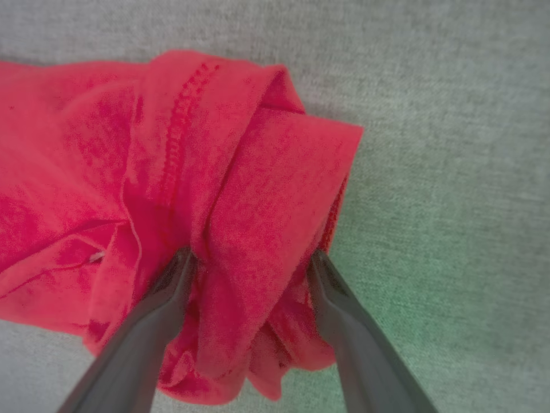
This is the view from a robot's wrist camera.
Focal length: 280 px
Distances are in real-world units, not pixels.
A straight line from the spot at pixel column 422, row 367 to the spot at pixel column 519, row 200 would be 0.064m long.
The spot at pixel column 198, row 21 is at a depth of 0.099m.
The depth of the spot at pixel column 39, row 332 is 0.129m.
